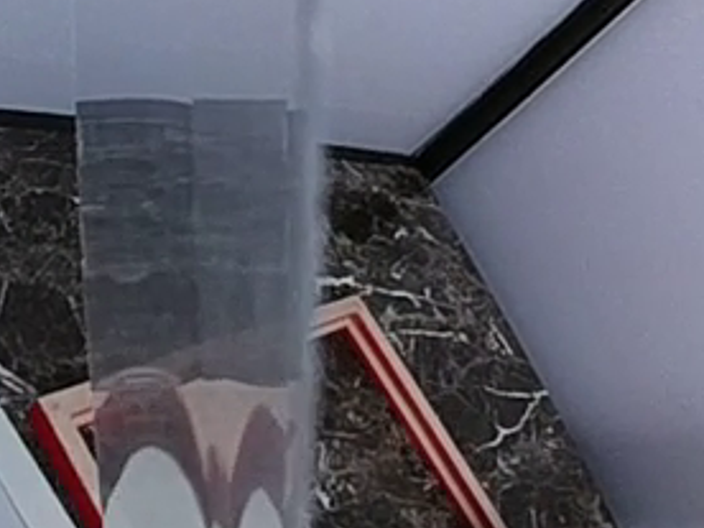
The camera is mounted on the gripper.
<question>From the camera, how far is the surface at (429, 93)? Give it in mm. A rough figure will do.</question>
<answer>954mm</answer>
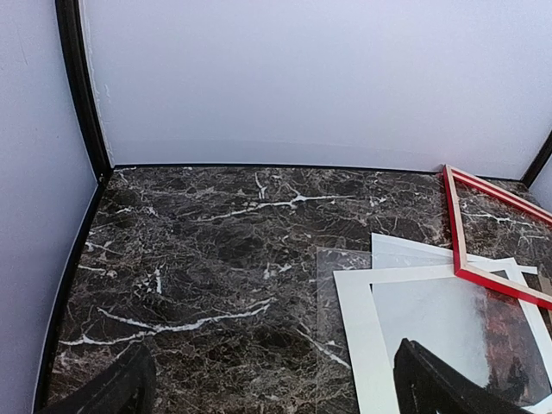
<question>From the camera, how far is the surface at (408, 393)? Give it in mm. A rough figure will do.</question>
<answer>79mm</answer>
